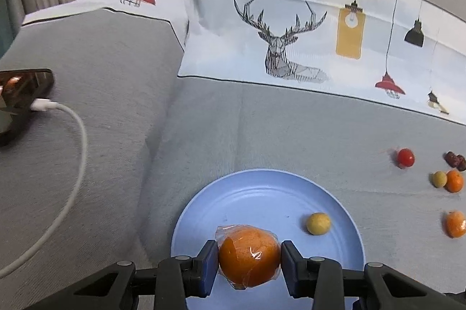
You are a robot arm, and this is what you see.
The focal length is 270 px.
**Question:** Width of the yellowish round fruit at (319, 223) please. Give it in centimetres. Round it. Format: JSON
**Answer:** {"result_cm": 3}

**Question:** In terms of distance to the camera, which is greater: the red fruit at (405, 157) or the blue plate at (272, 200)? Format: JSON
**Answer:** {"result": "red fruit"}

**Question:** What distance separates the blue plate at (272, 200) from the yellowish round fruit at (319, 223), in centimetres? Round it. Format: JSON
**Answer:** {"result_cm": 6}

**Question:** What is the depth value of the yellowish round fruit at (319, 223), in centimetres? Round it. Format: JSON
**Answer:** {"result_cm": 28}

